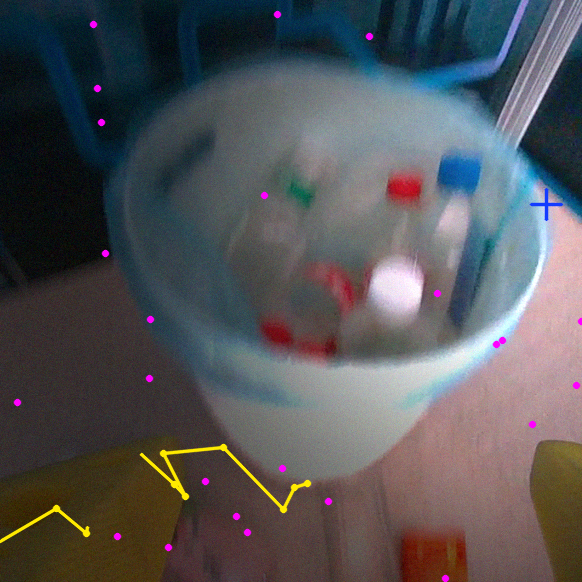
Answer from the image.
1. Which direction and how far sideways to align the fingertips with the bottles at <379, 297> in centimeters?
To line the gripper up with the bottles at <379, 297>, it needs to move 1.4 cm to the right.
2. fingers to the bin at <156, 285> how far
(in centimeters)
The bin at <156, 285> is located 17.8 cm from the end effector's fingertips.
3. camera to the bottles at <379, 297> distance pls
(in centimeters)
The bottles at <379, 297> lies at roughly 27.8 cm from the camera.
